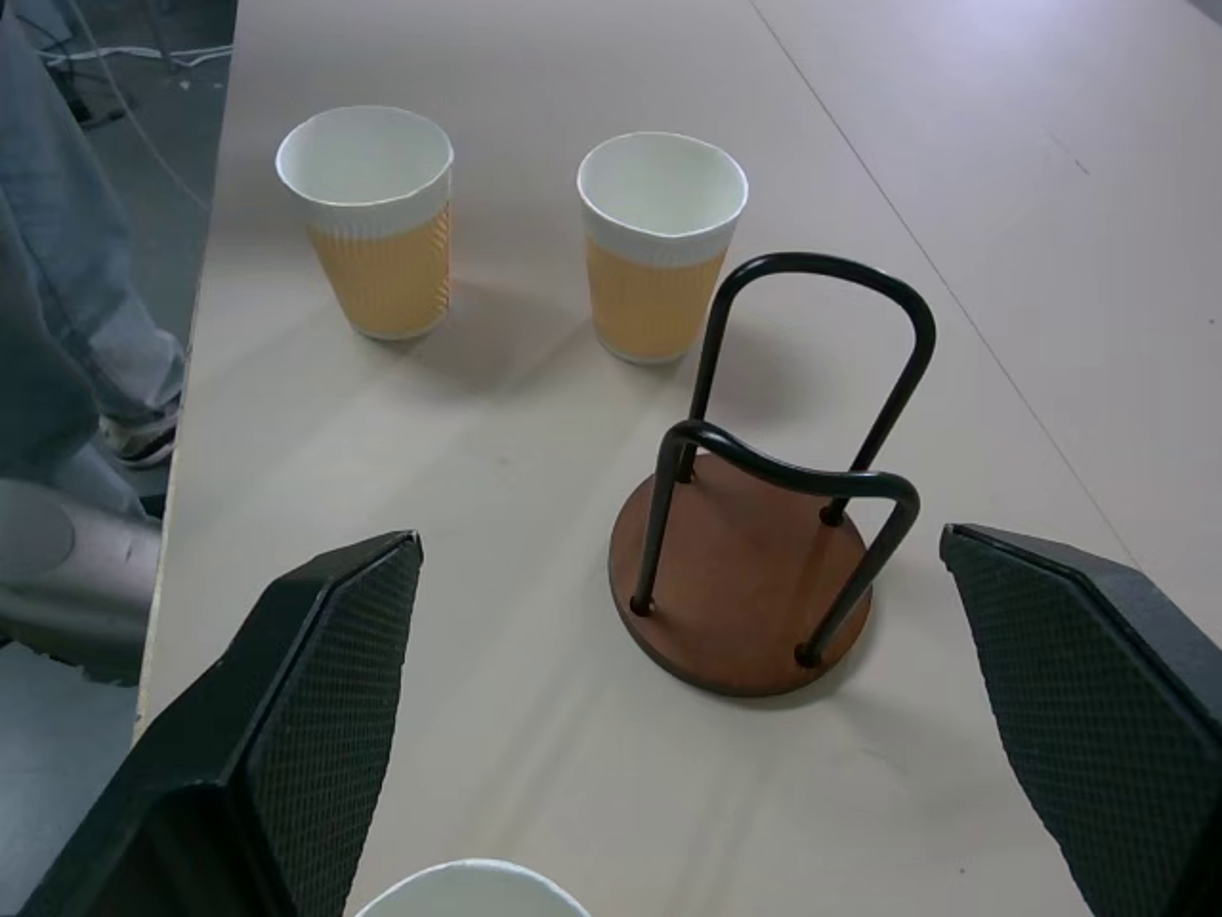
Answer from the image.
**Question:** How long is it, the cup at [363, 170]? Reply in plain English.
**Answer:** Measured along its longest side, the cup at [363, 170] is about 10.0cm.

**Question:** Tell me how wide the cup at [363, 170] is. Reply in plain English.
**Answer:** The width across the cup at [363, 170] works out to 5.8cm.

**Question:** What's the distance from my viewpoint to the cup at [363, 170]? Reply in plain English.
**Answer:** The camera is separated from the cup at [363, 170] by 34.5cm.

